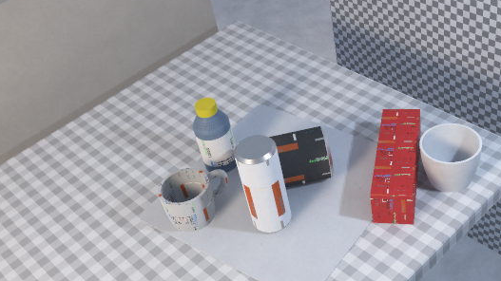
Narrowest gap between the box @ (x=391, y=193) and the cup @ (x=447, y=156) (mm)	5
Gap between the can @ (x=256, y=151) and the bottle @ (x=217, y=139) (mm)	99
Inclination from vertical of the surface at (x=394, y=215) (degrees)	0
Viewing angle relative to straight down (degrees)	50
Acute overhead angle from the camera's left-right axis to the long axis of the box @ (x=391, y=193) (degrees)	76
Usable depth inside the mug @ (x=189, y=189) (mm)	55
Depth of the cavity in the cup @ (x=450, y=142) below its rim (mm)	60
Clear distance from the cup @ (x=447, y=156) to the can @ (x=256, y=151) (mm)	185
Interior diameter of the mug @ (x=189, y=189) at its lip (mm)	61
